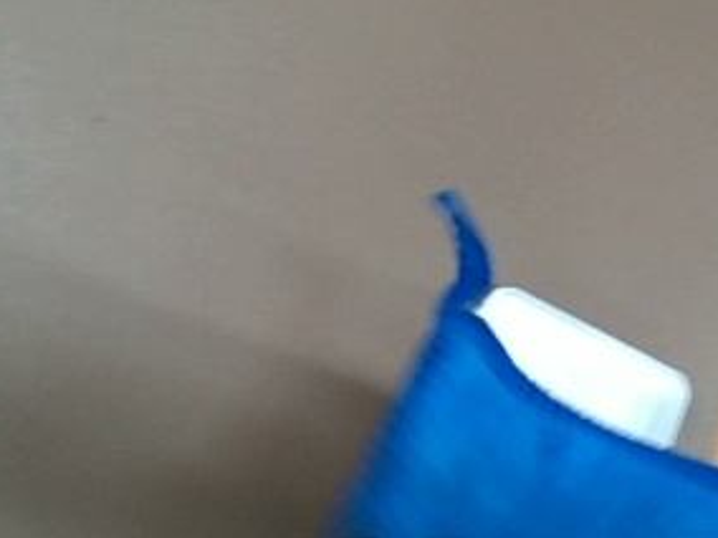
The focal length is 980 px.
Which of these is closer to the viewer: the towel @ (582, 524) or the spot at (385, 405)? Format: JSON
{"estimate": "towel @ (582, 524)"}
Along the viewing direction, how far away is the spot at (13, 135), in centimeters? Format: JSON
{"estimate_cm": 34.4}
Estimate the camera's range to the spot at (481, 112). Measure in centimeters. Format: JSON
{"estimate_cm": 39.9}
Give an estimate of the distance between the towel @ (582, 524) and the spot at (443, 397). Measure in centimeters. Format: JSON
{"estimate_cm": 4.0}
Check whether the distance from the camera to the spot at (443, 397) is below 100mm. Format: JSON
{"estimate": false}
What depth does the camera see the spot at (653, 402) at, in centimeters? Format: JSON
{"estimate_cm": 41.1}
